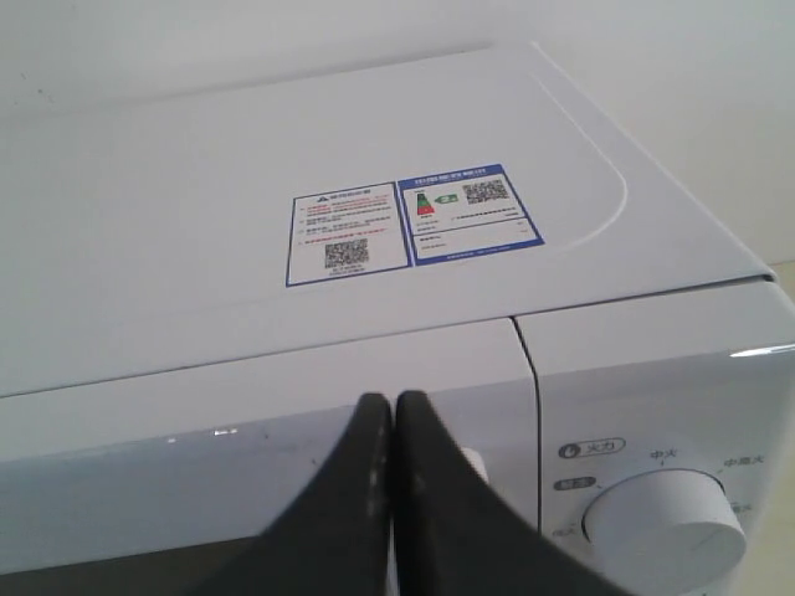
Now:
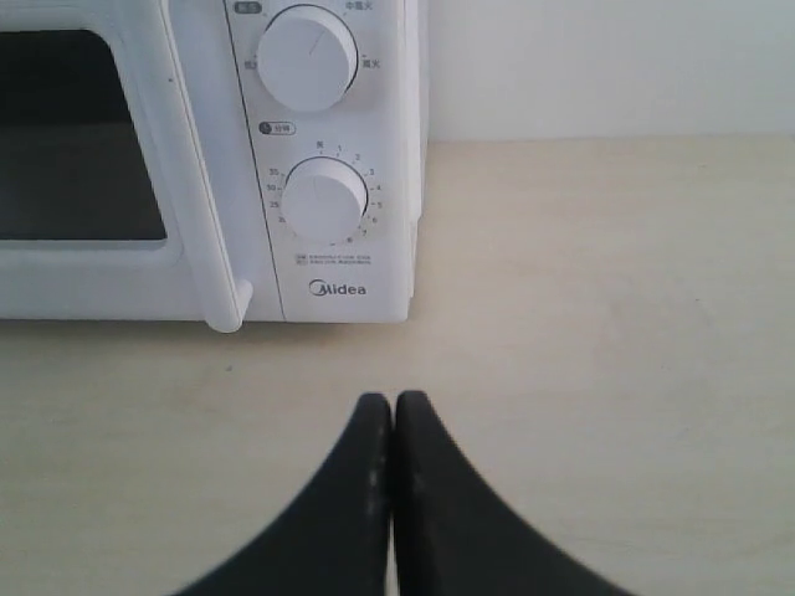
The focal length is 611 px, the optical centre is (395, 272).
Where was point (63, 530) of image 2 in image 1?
out of view
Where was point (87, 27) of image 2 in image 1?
hidden
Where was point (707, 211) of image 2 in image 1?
out of view
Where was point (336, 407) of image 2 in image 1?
out of view
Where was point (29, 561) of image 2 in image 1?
out of view
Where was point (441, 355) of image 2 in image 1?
out of view
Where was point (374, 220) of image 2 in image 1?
out of view
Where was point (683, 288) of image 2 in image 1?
out of view
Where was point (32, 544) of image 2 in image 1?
out of view
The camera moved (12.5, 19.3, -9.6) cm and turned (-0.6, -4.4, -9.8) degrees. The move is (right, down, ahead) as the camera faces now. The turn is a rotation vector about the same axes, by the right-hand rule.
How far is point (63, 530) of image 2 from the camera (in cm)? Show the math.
In image 1: out of view, so can't triangulate
Depth by eye ≈ 29.7 cm
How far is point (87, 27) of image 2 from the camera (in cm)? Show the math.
In image 1: hidden, so can't triangulate
Depth by eye ≈ 29.4 cm
